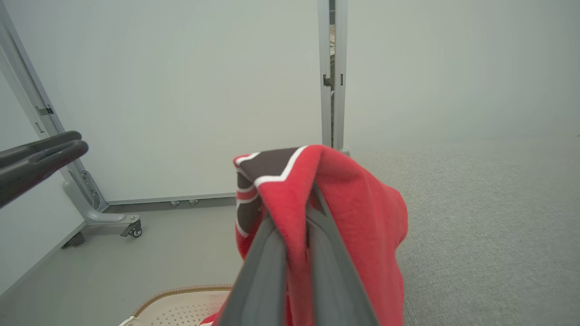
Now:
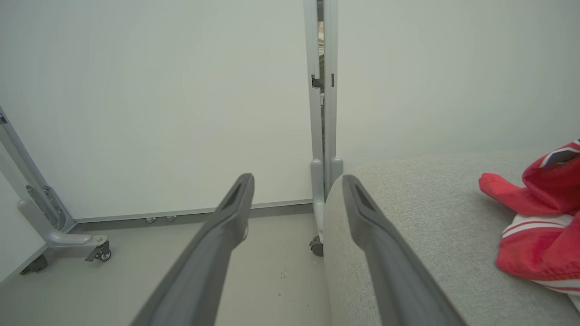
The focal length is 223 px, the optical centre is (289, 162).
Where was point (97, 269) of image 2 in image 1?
[130, 244]
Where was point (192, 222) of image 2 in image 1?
[211, 205]
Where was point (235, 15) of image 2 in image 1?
[258, 22]
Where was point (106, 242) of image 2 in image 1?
[138, 221]
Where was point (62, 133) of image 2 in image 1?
[102, 123]
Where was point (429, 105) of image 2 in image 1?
[427, 103]
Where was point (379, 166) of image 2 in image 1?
[380, 152]
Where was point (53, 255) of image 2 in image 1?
[89, 232]
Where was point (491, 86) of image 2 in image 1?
[485, 86]
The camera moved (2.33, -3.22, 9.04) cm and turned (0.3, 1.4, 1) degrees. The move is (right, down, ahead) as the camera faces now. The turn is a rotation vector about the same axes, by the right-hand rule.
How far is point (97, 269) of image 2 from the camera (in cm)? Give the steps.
In image 1: (130, 244)
Lens distortion: too large to triangulate
Depth by eye ~ 70.0 cm
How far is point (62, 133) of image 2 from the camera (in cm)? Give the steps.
In image 1: (102, 123)
Lens distortion: too large to triangulate
Depth by eye ~ 67.1 cm
